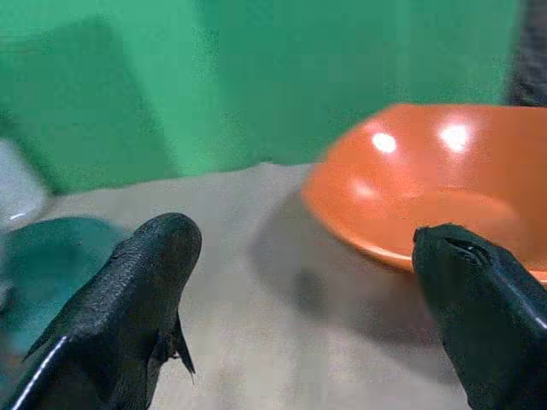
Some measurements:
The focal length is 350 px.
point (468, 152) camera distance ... 26.8 cm
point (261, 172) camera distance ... 36.7 cm
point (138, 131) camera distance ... 37.5 cm
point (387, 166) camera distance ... 28.3 cm
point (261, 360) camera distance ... 19.9 cm
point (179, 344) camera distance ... 10.2 cm
